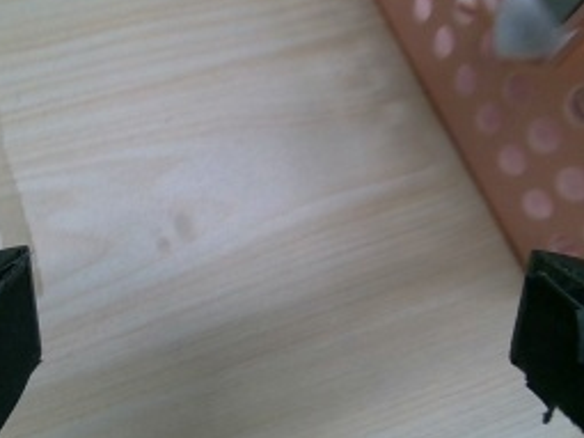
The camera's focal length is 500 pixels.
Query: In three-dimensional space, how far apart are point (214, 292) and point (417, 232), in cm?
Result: 7.1 cm
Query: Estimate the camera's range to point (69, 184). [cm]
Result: 15.9 cm
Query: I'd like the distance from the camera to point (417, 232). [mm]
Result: 173 mm
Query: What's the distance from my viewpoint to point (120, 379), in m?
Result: 0.142 m
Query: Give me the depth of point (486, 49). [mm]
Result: 155 mm
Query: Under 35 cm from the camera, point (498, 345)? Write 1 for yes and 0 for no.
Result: 1
